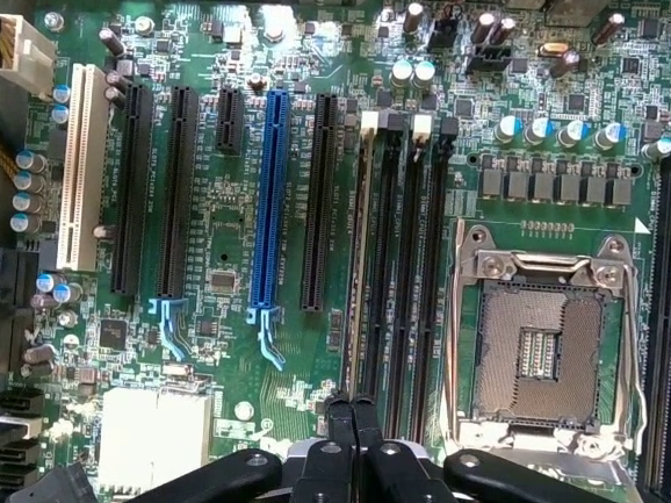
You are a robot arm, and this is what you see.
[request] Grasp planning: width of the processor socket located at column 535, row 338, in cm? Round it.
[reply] 8 cm
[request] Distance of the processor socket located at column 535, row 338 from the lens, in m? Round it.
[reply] 0.19 m or so.
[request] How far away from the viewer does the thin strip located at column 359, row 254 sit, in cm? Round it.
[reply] Depth: 19 cm.
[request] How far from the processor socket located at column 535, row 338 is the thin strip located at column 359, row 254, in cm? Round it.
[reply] The distance is about 8 cm.
